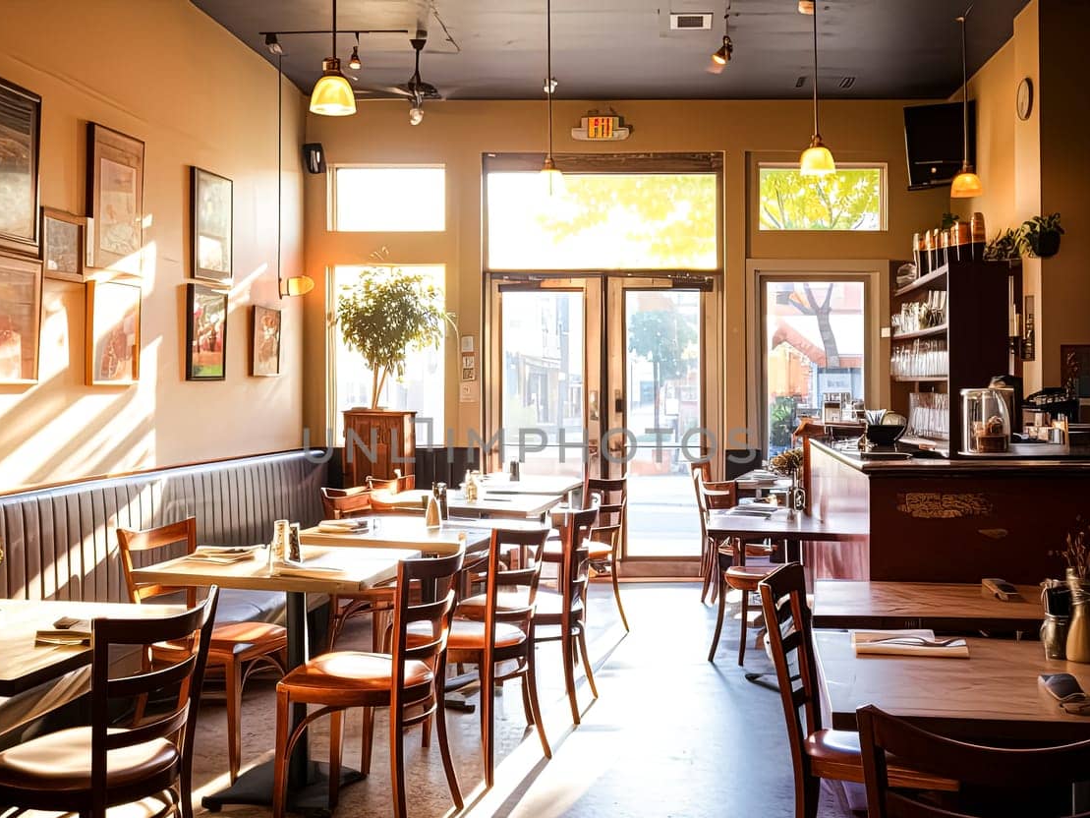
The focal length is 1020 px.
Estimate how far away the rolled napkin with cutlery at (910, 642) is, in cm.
292.2
